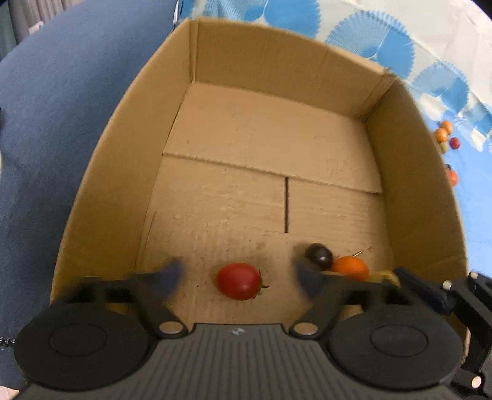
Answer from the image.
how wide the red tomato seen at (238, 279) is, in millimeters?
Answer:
34
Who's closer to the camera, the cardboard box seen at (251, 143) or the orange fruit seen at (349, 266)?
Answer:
orange fruit
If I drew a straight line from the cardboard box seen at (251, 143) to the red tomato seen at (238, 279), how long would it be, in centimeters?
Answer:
15.0
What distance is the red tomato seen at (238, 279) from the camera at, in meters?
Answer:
0.163
